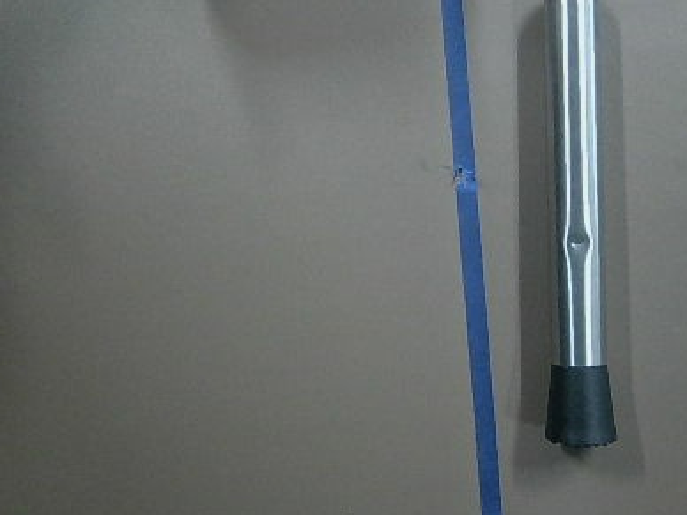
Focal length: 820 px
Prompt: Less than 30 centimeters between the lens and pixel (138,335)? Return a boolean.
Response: false

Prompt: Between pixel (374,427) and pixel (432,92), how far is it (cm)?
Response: 16.0 centimeters

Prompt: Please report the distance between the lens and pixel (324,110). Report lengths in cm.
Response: 38.8 centimeters

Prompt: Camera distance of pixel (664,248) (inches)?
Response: 14.5 inches

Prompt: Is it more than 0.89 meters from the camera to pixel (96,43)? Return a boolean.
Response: false

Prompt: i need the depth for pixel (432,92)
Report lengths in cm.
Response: 38.1 centimeters

